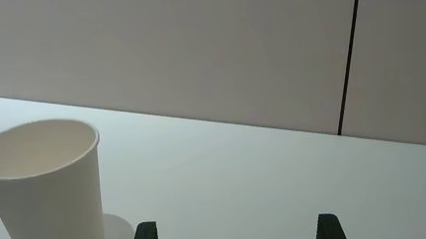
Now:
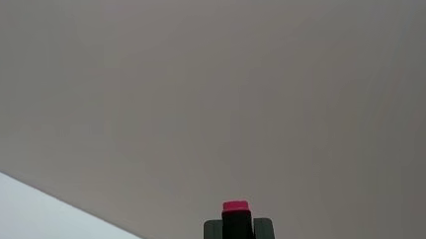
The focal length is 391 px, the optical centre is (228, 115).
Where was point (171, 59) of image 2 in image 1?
out of view
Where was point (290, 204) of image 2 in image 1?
[181, 33]
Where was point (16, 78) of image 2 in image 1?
out of view
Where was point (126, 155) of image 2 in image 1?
[27, 33]
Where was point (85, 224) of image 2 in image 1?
[12, 108]
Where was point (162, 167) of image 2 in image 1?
[64, 34]
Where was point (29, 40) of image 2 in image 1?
out of view
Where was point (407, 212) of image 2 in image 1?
[275, 8]
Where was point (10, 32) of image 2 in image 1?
out of view
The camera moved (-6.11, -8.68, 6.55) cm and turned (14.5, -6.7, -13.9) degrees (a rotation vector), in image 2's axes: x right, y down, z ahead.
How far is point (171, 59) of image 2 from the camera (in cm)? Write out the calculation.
Same point in image 1: out of view, so can't triangulate
Depth ≈ 49.9 cm
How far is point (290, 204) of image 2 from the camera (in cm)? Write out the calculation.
Same point in image 1: (181, 33)
Lens distortion: small
Without the rotation = (181, 33) rotated by (-14.5, 6.7, 13.9) degrees = (236, 129)
Parallax in y = 129 − 204 = -75 px
Pixels from centre = 129 − 115 = 14 px
Depth = (focal length × move down − pixels from centre × move ahead) / parallax = (391 × (-8.68) − 14 × 6.55) / (-75) = (-3393.88 − 91.7) / (-75) = -3485.58 / (-75) = 46.5 cm
